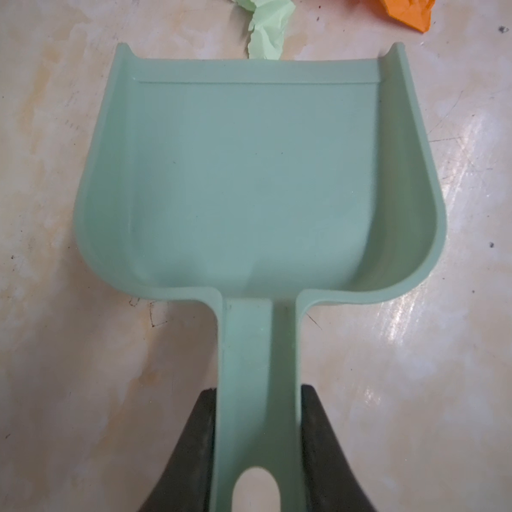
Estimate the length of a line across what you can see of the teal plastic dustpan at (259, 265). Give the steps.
Actual size ≈ 16.4 cm
Edge pixels: (259, 60), (260, 466)
Apparent size = sqrt((260 - 259)^2 + (466 - 60)^2) = 406 px
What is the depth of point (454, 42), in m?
0.15
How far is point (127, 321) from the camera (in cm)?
15.4
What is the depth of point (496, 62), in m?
0.15
